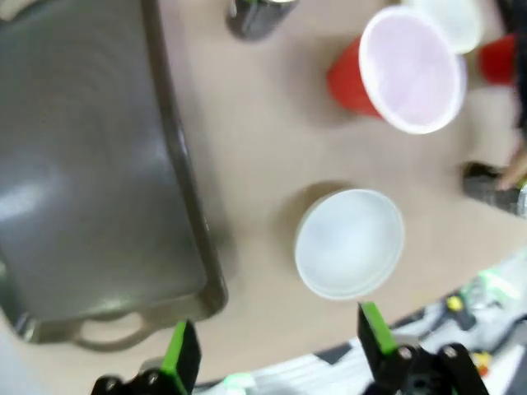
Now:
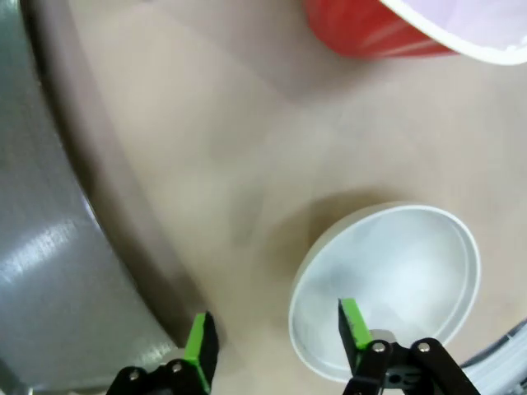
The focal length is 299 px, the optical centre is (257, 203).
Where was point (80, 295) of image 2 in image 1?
[137, 222]
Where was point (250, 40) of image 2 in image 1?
[278, 86]
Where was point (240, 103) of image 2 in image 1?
[266, 120]
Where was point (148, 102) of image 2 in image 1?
[216, 108]
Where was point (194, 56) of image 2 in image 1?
[247, 88]
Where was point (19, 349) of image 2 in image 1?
[53, 270]
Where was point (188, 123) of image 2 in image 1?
[236, 125]
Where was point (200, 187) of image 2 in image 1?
[234, 163]
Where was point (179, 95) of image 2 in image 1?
[234, 109]
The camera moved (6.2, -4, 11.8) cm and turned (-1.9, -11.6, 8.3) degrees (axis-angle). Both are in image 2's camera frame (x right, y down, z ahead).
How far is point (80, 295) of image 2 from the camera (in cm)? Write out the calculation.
Match in image 1: (137, 222)
Lens distortion: too large to triangulate
Depth ≈ 16.6 cm
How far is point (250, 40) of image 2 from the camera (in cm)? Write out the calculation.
Match in image 1: (278, 86)
Lens distortion: too large to triangulate
Depth ≈ 14.7 cm
